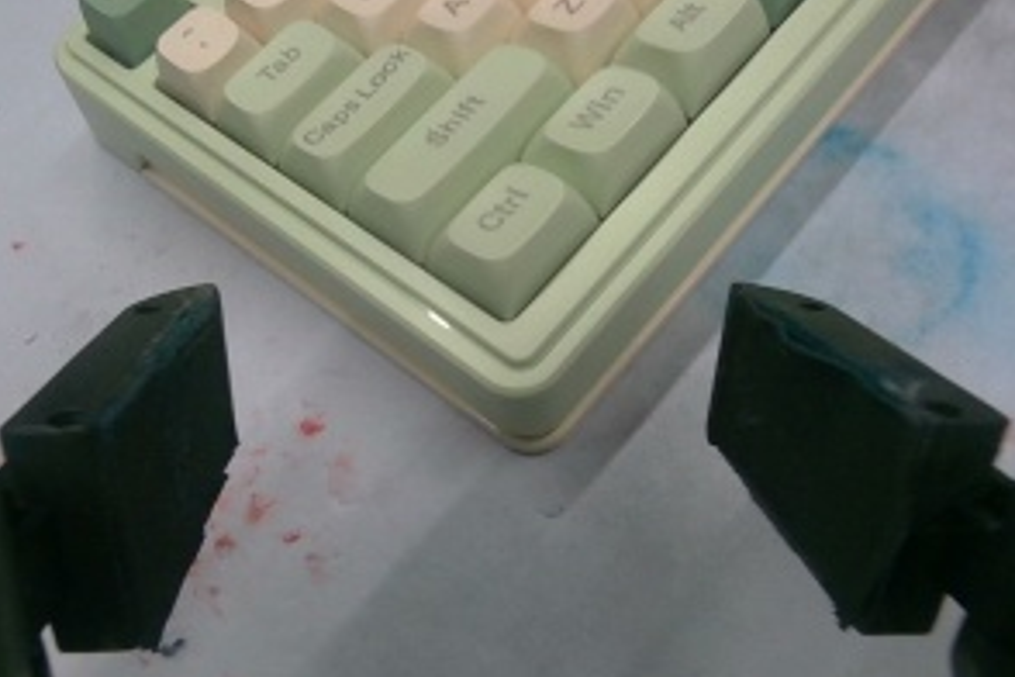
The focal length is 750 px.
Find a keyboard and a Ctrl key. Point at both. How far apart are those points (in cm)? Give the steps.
Keyboard: at (488, 150), depth ≈ 12.1 cm
Ctrl key: at (529, 219), depth ≈ 11.2 cm
Gap across the image ≈ 1.4 cm
Depth gap = 12.1 − 11.2 = 0.9 cm
Distance = √(gap across the image² + depth gap²) = √(1.4² + 0.9²) = 1.7 cm
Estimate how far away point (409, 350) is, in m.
0.130
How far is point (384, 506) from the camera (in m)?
0.130
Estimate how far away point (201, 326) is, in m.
0.098
